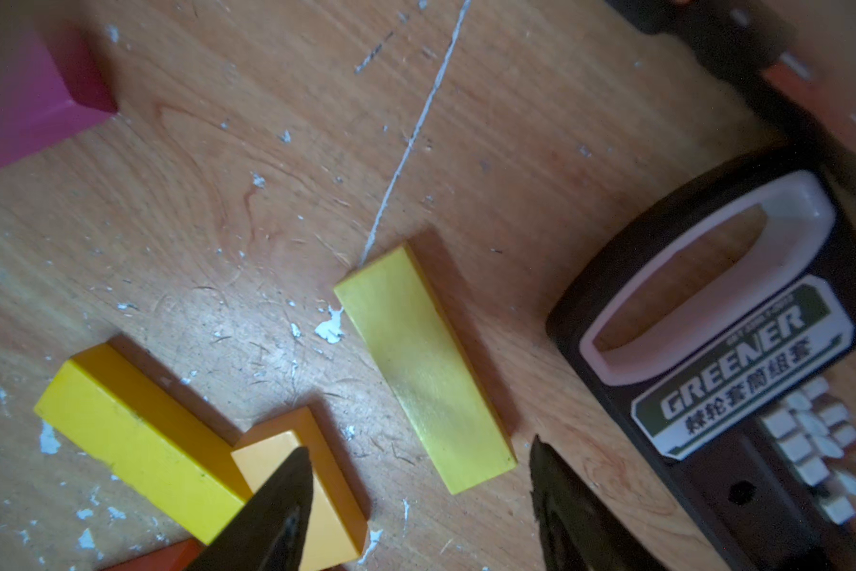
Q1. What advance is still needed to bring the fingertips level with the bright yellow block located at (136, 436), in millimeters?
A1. Looks like 25 millimeters.

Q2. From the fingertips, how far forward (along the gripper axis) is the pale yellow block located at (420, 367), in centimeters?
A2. Around 2.7 centimeters to go.

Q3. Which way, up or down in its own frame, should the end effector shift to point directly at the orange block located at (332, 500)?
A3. In gripper coordinates, the vertical direction toward the orange block located at (332, 500) is down.

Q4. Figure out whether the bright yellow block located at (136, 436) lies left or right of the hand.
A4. It's left for the bright yellow block located at (136, 436).

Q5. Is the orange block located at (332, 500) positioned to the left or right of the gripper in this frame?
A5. From what I can see, left.

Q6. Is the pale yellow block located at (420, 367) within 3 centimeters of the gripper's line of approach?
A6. yes

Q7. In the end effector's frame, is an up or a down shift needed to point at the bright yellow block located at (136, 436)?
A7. For pointing at the bright yellow block located at (136, 436), the required vertical shift in the end effector's frame is down.

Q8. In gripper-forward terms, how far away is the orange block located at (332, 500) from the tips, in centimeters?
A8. Approx. 1.5 centimeters.

